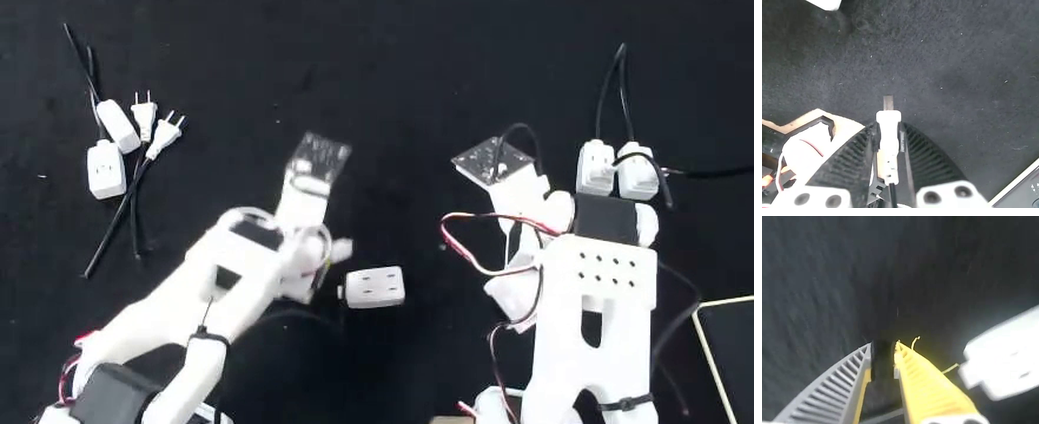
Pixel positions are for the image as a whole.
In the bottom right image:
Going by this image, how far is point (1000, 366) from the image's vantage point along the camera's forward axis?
13.0cm

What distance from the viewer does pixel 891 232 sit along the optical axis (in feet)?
0.397

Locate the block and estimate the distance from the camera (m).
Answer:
(1019, 352), 0.127 m

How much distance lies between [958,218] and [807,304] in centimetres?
9.0

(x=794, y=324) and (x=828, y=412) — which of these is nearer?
(x=828, y=412)

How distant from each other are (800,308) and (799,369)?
33 millimetres

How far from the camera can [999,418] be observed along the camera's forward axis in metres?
0.138

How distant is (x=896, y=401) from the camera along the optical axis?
5.27 inches

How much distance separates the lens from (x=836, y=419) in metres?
0.078

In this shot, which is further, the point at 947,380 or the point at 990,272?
the point at 990,272

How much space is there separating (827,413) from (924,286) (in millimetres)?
77

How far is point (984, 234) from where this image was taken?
0.123m

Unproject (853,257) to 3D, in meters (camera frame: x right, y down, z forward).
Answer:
(-0.024, -0.032, 0.122)

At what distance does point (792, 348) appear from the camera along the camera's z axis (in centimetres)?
12.6

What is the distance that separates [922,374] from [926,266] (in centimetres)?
5.7

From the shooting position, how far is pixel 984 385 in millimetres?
135

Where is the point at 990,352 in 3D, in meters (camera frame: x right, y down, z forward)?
(0.049, 0.018, 0.130)
